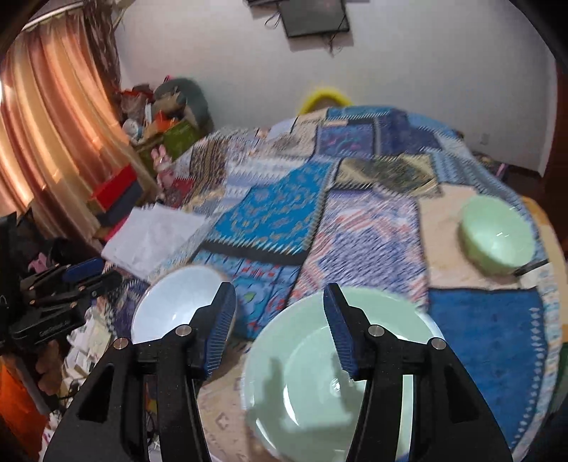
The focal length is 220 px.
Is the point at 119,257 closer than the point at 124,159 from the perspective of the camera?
Yes

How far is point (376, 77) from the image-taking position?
1032 millimetres

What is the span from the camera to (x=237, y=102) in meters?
1.426

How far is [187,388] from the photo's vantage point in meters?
0.051

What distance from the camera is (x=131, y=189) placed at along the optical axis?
0.911 metres

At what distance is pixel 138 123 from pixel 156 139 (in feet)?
1.386

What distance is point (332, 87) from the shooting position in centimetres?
118.5

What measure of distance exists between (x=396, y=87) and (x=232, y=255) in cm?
147.6

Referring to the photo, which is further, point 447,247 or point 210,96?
point 210,96

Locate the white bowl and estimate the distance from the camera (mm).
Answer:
(170, 302), 277 mm

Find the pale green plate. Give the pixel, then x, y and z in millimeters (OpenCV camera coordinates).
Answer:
[319,383], at (40, 140, 172)

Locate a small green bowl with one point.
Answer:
(497, 238)

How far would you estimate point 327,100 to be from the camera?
1.245 metres

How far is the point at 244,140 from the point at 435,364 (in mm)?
989

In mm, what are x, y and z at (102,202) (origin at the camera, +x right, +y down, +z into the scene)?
(-797, -153, 752)

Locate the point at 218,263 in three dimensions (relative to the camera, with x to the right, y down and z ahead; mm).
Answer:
(-96, 45, 347)

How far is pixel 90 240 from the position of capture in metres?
1.128

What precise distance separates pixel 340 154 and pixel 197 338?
0.544 m

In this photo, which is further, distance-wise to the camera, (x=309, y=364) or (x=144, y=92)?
(x=144, y=92)

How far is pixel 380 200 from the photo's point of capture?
0.344m

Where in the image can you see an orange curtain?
(53, 141)
